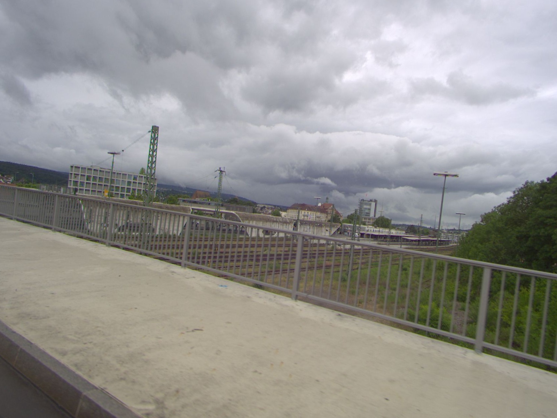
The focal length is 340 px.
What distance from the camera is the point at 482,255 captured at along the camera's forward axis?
48.1 m

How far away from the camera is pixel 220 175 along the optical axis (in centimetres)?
7330

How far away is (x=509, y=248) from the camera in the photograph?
1856 inches

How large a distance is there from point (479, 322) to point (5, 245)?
37.1 m

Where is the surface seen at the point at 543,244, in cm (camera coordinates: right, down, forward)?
(3325, 422, 4092)

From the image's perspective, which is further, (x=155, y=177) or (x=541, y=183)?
(x=541, y=183)

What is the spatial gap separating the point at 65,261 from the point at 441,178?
2254 centimetres

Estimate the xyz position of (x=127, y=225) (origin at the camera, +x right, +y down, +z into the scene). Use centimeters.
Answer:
(-315, 34, 745)

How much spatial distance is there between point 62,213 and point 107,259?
9.44 ft

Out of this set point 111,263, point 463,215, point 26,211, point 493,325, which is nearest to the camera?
point 111,263

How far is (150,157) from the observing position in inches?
1085

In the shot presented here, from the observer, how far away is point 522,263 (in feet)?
150

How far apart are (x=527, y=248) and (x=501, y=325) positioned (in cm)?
1836

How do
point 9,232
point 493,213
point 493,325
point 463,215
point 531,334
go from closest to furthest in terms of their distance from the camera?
point 9,232, point 531,334, point 493,325, point 463,215, point 493,213

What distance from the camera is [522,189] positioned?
52.9 m

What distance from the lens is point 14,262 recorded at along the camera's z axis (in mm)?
6203

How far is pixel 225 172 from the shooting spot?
74160 millimetres

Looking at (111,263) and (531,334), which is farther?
(531,334)

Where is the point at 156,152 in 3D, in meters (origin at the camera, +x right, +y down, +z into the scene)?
(-9.38, -4.22, 27.48)

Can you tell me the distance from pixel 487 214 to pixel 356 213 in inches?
1427

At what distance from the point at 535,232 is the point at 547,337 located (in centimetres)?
2146

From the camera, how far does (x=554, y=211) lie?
133 ft

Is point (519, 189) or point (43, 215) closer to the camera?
point (43, 215)
